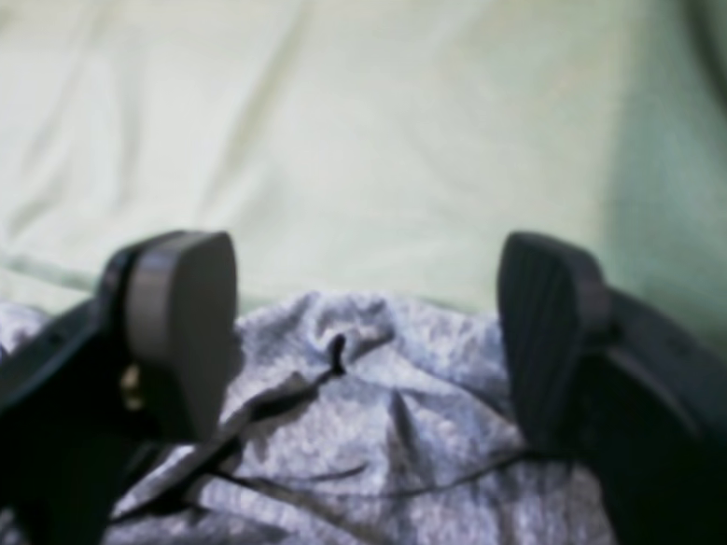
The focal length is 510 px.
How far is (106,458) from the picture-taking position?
0.078 metres

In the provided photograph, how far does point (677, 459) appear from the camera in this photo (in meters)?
0.061

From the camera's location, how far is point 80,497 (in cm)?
7.2

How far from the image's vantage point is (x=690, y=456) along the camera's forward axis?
5.9 cm

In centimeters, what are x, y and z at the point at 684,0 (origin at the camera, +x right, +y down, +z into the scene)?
(15.1, -12.8, 24.6)

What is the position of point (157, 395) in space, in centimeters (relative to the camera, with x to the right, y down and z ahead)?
(-3.3, 2.0, 8.2)

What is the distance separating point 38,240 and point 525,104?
0.957ft

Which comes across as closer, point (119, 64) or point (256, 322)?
point (256, 322)

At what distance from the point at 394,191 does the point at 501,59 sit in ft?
0.293

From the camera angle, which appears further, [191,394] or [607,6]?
[607,6]

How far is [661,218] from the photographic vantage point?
8.10 inches

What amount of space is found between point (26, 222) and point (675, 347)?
36.6cm

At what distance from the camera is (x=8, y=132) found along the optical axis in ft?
1.228

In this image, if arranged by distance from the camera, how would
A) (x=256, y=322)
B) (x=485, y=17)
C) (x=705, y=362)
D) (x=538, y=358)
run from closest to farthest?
1. (x=705, y=362)
2. (x=538, y=358)
3. (x=256, y=322)
4. (x=485, y=17)

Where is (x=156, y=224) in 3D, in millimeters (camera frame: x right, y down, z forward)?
(-116, -26, 287)

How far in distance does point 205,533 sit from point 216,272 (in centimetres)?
14.8

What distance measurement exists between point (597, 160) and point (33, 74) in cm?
40.2

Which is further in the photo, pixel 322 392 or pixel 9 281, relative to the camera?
pixel 9 281

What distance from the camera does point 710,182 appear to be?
20.6 centimetres

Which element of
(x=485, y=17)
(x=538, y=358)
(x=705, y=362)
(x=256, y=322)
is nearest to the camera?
(x=705, y=362)

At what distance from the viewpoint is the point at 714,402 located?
60 millimetres

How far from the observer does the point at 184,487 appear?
202mm

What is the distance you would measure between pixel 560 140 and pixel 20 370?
227mm
